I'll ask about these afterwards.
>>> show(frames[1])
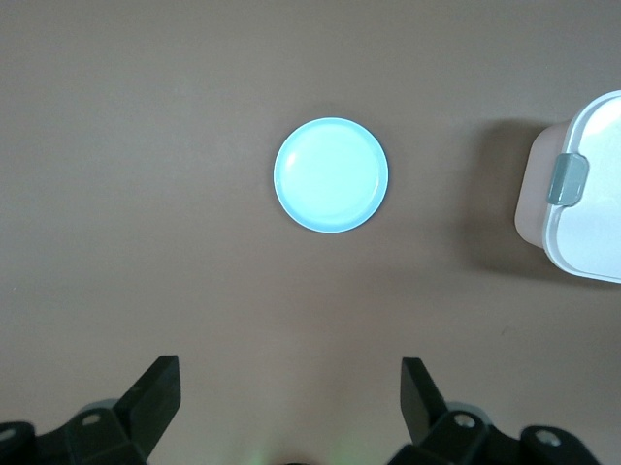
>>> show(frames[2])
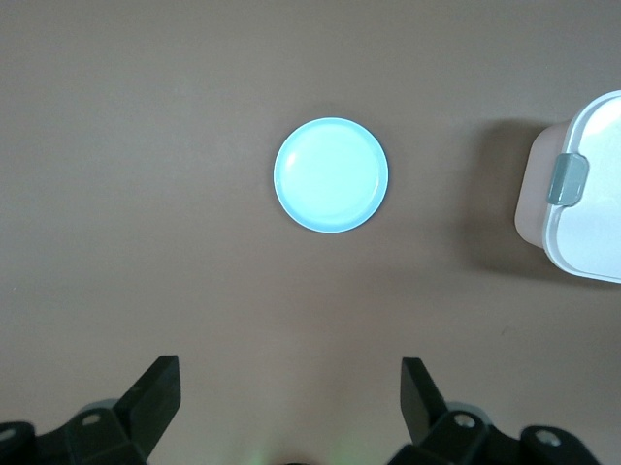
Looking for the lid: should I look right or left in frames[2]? right
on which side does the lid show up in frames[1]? right
